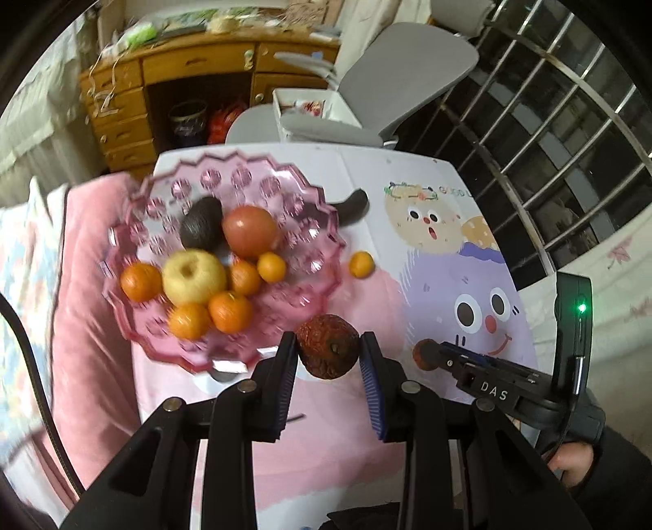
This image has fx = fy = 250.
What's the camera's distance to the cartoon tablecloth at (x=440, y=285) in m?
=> 0.372
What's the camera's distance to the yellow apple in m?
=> 0.227
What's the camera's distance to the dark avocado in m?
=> 0.259
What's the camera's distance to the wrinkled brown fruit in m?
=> 0.106
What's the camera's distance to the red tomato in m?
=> 0.262
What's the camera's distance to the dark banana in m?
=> 0.364
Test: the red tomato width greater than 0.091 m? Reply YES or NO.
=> NO
